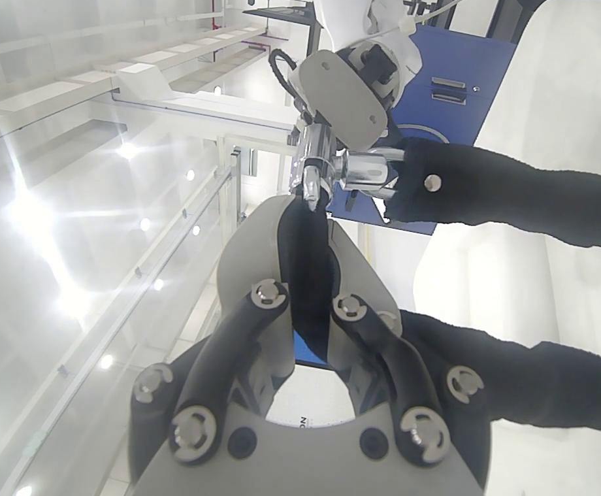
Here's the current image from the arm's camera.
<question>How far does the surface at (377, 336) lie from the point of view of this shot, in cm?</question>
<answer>7.8 centimetres</answer>
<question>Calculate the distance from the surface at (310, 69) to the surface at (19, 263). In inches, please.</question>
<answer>138.6 inches</answer>
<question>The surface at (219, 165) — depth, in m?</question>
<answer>4.740 metres</answer>
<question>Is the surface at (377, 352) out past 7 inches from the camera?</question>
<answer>no</answer>
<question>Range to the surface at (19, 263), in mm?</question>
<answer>2670 millimetres</answer>
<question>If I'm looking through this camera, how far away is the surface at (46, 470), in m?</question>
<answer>3.308 metres</answer>
